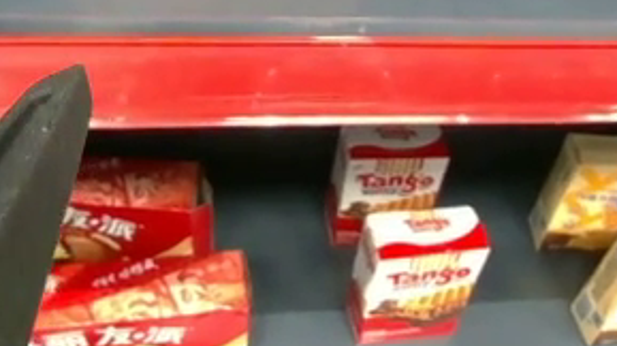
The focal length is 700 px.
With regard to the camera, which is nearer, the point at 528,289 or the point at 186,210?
the point at 186,210

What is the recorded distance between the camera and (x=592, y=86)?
309 mm

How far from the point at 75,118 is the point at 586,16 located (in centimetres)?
26.5

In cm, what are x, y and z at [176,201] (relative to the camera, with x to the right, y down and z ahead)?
(-10.9, 2.3, 58.1)

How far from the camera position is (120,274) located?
1.727ft

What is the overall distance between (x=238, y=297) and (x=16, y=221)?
1.453ft

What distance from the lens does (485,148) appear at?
0.770 m

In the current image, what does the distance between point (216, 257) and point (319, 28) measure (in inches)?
11.69

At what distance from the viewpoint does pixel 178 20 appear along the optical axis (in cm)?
27.7

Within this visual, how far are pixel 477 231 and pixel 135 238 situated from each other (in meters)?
0.281

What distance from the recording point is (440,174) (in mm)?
634

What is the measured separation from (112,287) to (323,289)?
0.208 m

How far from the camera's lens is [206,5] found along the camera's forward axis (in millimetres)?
284

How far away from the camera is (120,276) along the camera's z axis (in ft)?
1.723

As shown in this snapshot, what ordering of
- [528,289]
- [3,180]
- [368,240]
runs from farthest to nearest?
[528,289] > [368,240] > [3,180]

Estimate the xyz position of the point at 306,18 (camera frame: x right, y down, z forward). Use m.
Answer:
(-0.001, -0.064, 0.285)

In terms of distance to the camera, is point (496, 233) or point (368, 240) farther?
point (496, 233)

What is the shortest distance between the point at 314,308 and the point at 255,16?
40.5 centimetres

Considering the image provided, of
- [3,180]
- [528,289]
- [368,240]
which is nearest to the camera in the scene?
[3,180]

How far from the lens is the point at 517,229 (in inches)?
28.16

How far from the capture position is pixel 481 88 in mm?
299

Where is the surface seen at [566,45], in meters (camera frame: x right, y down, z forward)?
(0.113, -0.056, 0.301)
